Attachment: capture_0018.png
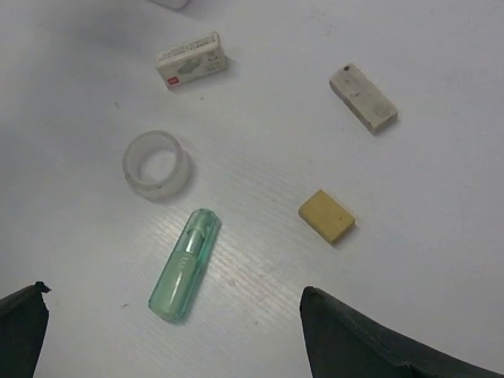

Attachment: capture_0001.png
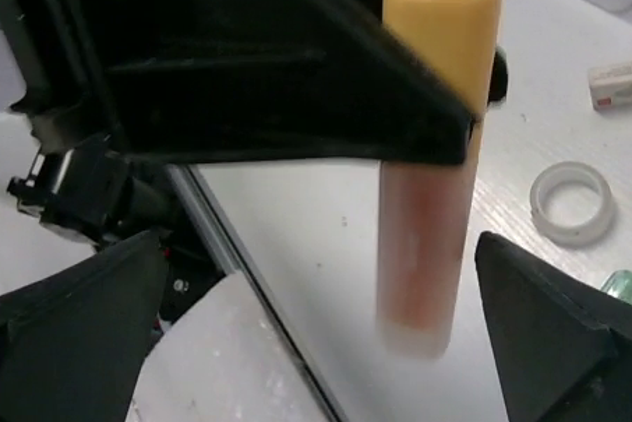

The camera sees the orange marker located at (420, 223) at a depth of 0.13 m.
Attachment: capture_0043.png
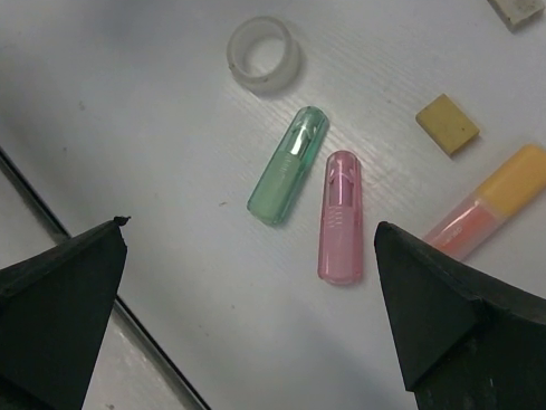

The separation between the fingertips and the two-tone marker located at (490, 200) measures 0.16 m.
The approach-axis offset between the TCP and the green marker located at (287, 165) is 0.11 m.
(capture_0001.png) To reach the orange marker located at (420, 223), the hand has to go right.
